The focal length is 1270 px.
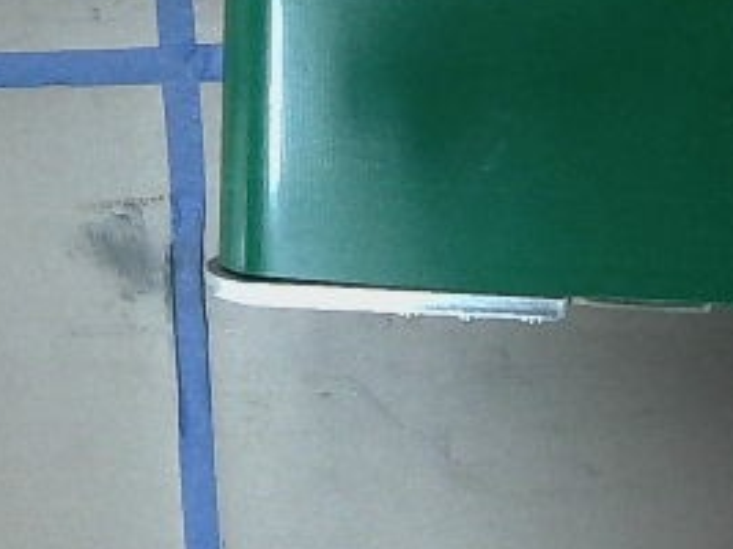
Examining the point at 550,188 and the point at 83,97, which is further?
the point at 83,97

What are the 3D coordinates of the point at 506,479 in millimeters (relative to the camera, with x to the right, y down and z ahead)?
(41, 59, 377)

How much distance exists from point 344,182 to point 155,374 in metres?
0.120

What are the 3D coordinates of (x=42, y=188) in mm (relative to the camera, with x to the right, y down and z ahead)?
(-90, -24, 359)

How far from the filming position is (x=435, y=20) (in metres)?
0.269

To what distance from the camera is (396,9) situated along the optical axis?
269mm

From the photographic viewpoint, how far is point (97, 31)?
1.131 feet

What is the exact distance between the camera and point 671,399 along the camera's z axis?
0.366 metres

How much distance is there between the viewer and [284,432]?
14.86 inches

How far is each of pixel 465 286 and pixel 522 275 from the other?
0.043ft

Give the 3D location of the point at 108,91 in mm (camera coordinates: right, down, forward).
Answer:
(-71, -50, 350)

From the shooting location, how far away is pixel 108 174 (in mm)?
357

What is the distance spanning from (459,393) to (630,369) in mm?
49

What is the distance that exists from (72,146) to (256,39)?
0.332 feet

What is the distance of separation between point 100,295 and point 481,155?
0.140 metres

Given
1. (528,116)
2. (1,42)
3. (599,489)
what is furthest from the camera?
(599,489)

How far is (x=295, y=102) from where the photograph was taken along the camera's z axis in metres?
0.276

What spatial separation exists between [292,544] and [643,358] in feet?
0.386

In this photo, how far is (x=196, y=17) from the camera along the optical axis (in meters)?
0.342

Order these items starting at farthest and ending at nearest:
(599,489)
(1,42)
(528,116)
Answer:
(599,489) → (1,42) → (528,116)

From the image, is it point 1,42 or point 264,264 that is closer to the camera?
point 264,264

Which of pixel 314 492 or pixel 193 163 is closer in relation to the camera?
pixel 193 163

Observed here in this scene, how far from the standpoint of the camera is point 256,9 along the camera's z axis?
10.69 inches
